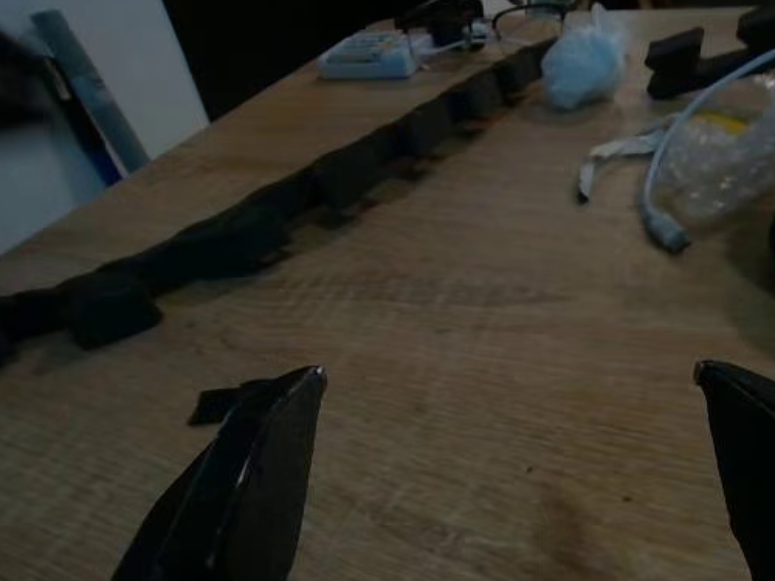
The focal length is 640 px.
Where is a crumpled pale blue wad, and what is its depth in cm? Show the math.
Pixel: (589, 58)
Endpoints: (555, 41), (620, 84)
Span in the image = √((620 − 555)² + (84 − 41)²) = 78 px
True span ≈ 4.9 cm
Distance = focal length × true span ÷ span in the image = 640 × 4.9 ÷ 78 = 40.2 cm
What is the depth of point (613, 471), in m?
0.173
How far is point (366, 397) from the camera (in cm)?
20.9
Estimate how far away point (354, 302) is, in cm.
25.4
